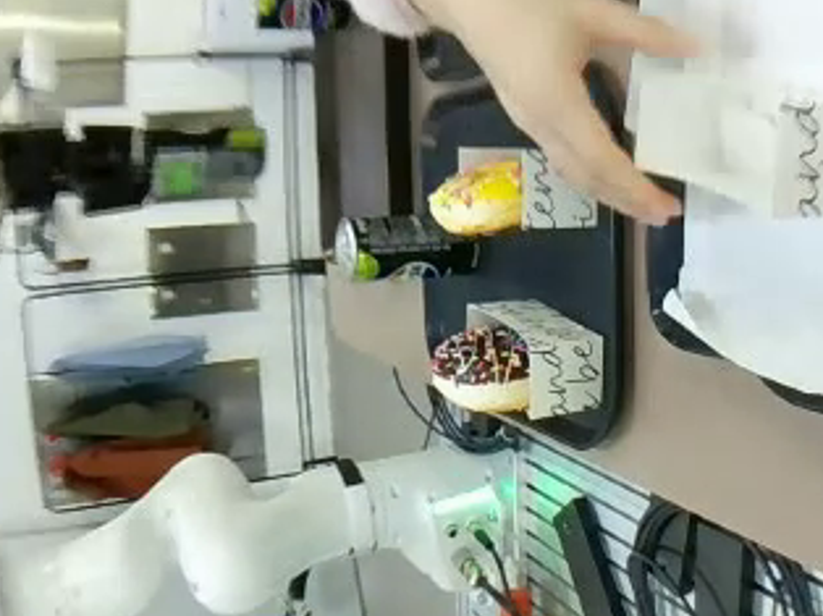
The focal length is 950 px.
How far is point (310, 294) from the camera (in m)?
4.612
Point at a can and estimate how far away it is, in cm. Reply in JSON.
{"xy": [376, 245], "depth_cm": 73.7}
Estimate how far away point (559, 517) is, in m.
1.012
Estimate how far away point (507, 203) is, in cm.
60.9
